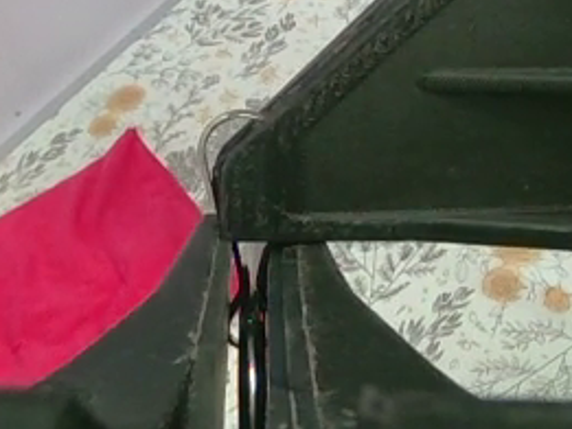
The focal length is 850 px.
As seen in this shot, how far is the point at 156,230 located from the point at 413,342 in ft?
0.734

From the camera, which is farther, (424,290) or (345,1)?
(345,1)

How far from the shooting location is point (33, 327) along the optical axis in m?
0.653

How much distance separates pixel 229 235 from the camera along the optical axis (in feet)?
0.419

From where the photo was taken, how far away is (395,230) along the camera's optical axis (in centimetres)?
12.7

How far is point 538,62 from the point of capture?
0.404 ft

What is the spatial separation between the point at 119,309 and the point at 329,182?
1.797 ft

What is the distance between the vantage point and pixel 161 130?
2.621ft

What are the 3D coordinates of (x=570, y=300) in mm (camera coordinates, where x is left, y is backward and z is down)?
(-200, -612, 60)

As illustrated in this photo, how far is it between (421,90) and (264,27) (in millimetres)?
774

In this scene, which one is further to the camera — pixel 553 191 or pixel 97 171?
pixel 97 171

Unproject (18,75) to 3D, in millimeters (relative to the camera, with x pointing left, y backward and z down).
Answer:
(265, -828, -138)

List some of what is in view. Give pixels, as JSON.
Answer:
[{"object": "keyring", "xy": [218, 143]}]

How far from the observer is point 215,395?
0.075 m

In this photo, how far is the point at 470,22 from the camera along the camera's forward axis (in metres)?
0.120

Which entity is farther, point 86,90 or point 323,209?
point 86,90

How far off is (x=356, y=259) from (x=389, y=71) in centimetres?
54.7

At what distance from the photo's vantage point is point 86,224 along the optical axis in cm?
71.4
